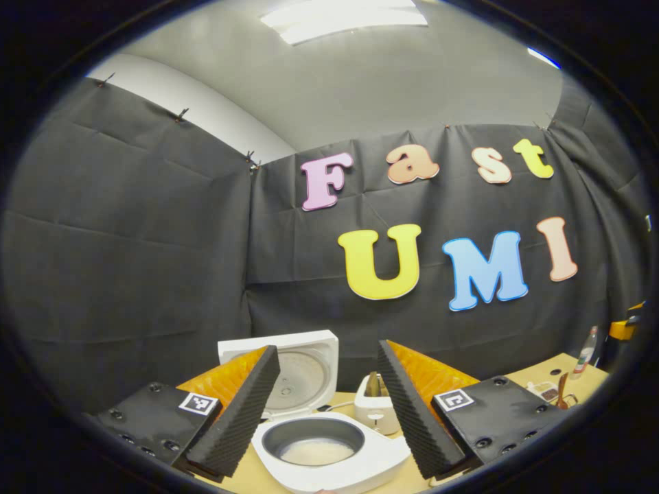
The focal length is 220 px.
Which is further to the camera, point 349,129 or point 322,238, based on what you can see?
point 349,129

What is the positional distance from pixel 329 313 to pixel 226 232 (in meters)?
0.716

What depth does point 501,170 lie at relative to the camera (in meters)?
0.760

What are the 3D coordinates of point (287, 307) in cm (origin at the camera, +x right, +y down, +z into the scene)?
(-19.8, 32.8, 100.1)

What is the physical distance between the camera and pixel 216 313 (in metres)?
0.892

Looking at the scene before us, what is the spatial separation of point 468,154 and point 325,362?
3.852 ft

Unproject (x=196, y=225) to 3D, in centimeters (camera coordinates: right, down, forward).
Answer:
(-63.7, -12.0, 91.0)

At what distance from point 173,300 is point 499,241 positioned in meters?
1.380

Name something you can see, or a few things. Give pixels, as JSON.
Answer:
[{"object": "white rice cooker", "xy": [336, 459]}]

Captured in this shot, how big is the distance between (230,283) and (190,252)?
28.4cm

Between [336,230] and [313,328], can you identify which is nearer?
[313,328]

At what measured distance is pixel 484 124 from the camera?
845 millimetres

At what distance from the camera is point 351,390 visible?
78.7cm

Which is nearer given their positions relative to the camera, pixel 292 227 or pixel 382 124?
pixel 292 227

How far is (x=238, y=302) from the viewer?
1.036 m

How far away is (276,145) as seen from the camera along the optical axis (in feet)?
9.241

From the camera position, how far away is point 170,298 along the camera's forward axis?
0.700 m

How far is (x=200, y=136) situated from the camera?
963 millimetres
